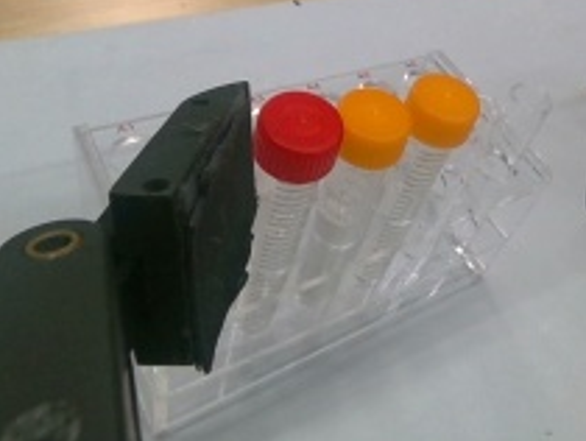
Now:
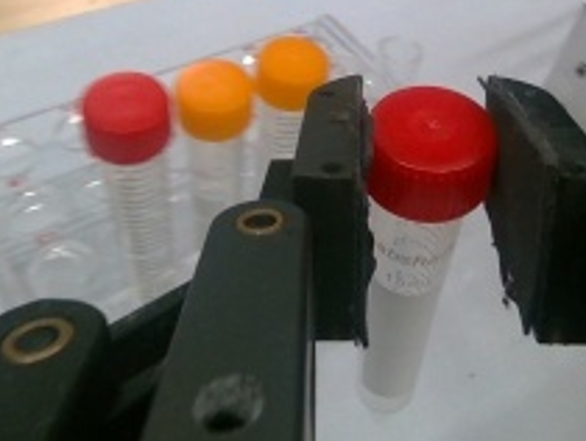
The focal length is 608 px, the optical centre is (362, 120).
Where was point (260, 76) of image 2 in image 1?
[413, 109]
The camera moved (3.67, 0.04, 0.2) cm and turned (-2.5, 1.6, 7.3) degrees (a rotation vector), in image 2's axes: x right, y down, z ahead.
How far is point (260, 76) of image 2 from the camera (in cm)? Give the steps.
Match in image 1: (413, 109)
Lens distortion: small
With the camera's turn undone = (413, 109) rotated by (2.5, -1.6, -7.3) degrees = (393, 77)
Disparity in x = 393 - 260 = 133 px
Pixels from centre = 393 - 362 = 31 px
Depth = (focal length * move right - pixels from centre * move ahead) / disparity = (608 * 3.67 - 31 * 0.2) / 133 = (2231.36 - 6.2) / 133 = 2225.16 / 133 = 16.7 cm
